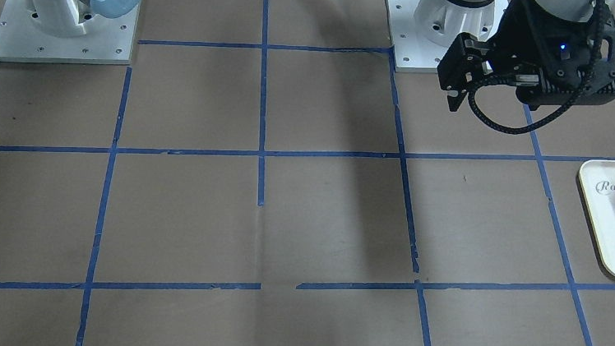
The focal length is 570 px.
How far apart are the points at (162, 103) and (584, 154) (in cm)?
74.7
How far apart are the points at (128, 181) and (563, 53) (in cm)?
69.0
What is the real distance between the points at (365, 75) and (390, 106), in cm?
8.2
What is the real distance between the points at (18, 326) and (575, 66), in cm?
76.6
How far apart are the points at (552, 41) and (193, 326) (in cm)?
59.0
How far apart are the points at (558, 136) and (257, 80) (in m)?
0.550
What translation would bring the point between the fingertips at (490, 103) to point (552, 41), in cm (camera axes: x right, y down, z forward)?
-0.1, -2.4, -16.2
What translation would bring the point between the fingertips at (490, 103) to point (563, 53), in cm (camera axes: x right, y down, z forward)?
0.8, -1.3, -16.5
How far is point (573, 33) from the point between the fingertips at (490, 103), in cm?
17.3
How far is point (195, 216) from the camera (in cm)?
90.6
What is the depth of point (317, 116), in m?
1.017
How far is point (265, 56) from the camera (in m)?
1.083
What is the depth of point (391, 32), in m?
1.112
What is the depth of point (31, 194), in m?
0.911
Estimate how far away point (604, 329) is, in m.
0.844
